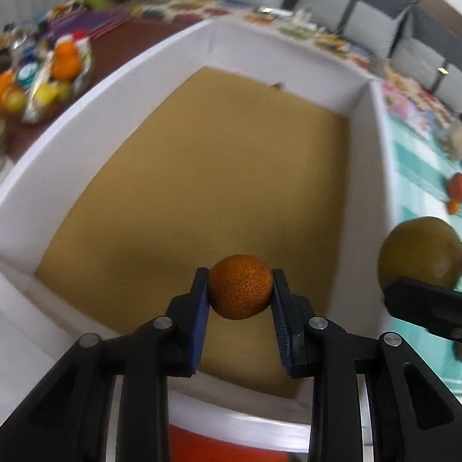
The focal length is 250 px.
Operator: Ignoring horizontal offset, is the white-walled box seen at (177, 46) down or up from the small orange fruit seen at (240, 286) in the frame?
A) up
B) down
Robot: A)
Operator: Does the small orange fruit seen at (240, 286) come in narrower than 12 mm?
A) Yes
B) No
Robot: B)
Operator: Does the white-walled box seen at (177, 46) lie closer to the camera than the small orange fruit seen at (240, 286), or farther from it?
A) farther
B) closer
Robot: A)
